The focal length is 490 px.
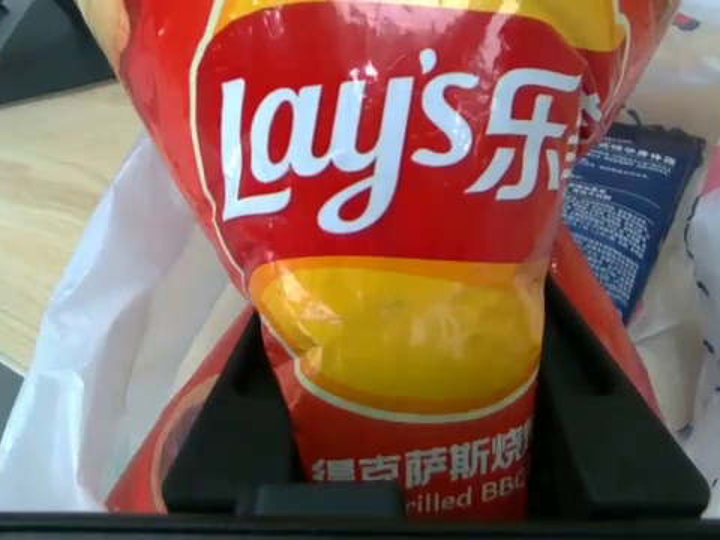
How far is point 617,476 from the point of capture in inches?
2.62

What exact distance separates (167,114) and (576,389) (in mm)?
79

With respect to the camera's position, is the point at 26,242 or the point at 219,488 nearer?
the point at 219,488

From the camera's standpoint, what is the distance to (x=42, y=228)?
351 mm

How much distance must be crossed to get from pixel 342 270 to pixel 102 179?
35.1 cm

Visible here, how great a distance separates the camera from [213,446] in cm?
7.4

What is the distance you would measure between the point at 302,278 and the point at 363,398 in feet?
0.064

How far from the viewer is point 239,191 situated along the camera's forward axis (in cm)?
7.1

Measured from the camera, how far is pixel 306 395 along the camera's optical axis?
0.074 meters

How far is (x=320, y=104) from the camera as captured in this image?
64 millimetres

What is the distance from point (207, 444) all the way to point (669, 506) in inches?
2.53

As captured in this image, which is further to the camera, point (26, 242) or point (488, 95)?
point (26, 242)

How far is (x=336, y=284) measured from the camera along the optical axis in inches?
2.70

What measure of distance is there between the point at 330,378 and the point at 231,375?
22 millimetres

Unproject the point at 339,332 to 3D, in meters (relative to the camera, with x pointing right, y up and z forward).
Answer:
(-0.003, -0.009, 0.070)

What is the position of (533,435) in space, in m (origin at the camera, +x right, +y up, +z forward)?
(0.030, -0.028, 0.084)

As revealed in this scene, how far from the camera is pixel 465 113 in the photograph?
0.063m

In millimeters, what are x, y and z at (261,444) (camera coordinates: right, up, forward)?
(-15, -26, 74)

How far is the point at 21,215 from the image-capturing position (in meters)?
0.369

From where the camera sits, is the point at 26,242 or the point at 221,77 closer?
the point at 221,77
